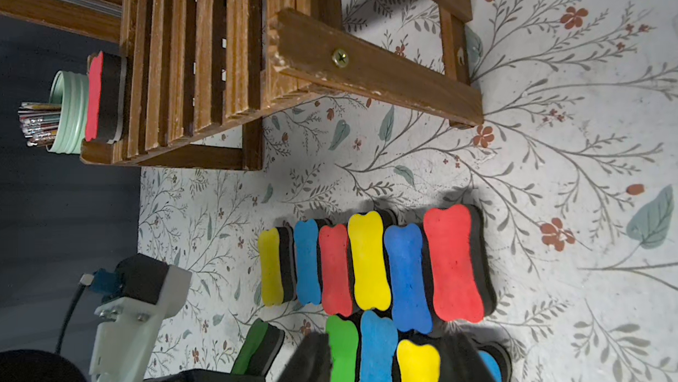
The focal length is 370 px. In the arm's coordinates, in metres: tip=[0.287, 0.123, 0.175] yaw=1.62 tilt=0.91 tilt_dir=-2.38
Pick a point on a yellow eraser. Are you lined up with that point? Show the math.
Yellow eraser: at (366, 225)
Where the gripper would land, going straight down: (573, 272)
Gap right in the image ≈ -0.151 m
Gap up in the image ≈ 0.022 m
Image right, in the arm's axes = (cos(yaw), sin(yaw)) = (cos(1.62), sin(1.62)) = (-0.049, 0.999)
Image up, in the arm's axes = (-sin(yaw), cos(yaw)) = (-0.999, -0.049)
Move = gap right × image right + gap up × image up = -0.151 × (-0.049, 0.999) + 0.022 × (-0.999, -0.049) = (-0.015, -0.152) m
New position = tip + move = (0.287, 0.123) + (-0.015, -0.152) = (0.272, -0.029) m
Length of the move = √((-0.015)² + (-0.152)²) = 0.153 m
Lined up (within 0.02 m)? 0.153 ≥ 0.02, so no
